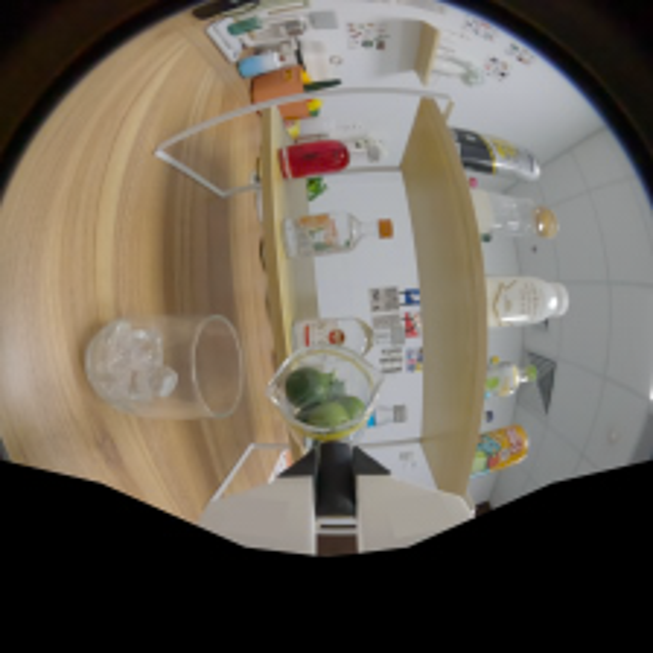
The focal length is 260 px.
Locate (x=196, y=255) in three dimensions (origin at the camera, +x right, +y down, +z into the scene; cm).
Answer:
(-18.7, -10.6, 32.3)

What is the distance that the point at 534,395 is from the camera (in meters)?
1.66

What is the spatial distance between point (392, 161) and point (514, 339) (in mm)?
1879

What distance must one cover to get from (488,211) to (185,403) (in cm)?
28.8

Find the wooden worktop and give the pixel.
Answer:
[88, 220]

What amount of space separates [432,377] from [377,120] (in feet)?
4.57

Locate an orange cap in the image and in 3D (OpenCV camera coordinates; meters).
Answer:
[386,228], at (0.054, -0.090, 0.213)

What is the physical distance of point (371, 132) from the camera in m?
1.14

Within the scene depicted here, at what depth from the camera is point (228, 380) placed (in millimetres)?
165

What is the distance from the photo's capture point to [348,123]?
105.8cm

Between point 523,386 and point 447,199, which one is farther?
point 523,386

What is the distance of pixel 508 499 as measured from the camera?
1.75 metres

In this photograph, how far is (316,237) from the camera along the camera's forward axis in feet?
0.68

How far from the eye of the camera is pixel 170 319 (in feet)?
0.43

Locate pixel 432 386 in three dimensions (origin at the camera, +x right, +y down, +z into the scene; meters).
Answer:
(0.147, 0.080, 0.326)

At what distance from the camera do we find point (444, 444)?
271mm

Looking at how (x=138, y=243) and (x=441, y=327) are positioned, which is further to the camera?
(x=441, y=327)

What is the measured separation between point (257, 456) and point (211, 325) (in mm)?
420

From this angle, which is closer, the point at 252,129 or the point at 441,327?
the point at 441,327

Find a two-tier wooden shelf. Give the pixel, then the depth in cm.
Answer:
(438,263), 26.6 cm
